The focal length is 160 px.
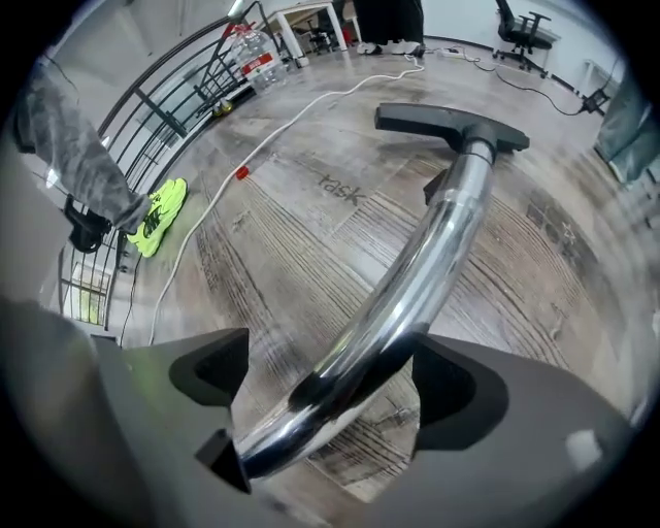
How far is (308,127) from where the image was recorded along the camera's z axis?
0.305 meters

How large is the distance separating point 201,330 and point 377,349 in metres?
0.290

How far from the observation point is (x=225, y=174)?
353 mm

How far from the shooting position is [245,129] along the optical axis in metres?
0.471

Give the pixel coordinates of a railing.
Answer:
[169,98]

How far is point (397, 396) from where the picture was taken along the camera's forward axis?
0.373 feet

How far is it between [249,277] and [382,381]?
0.202 meters

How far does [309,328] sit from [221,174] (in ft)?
1.577

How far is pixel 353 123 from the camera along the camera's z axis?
26.3 cm

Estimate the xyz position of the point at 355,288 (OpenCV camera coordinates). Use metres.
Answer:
(0.026, 0.032, 0.160)

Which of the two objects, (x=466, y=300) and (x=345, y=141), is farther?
(x=345, y=141)

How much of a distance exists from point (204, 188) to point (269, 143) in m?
0.249

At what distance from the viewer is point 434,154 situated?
184mm

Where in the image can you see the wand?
(433,246)

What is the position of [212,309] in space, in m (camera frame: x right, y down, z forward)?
(-0.192, 0.086, 0.212)

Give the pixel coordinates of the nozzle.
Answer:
(451, 125)

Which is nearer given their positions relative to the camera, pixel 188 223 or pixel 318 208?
pixel 318 208

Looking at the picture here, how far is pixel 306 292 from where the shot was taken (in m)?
0.175

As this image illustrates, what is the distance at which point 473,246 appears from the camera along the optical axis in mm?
131

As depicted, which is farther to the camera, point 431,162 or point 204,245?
point 204,245
